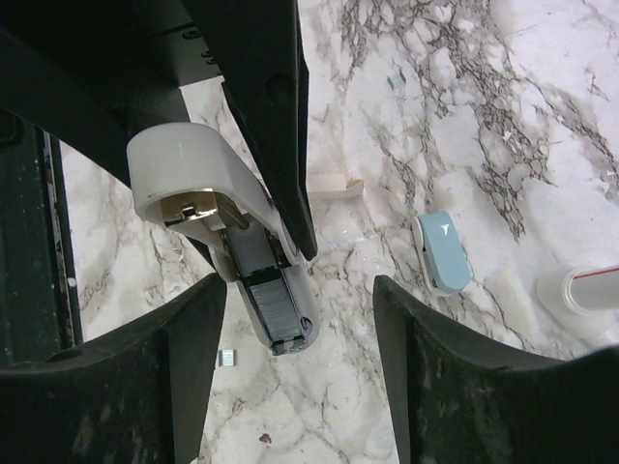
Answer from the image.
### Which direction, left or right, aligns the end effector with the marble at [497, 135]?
right

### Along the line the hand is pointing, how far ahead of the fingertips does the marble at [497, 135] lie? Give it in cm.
19.2 cm

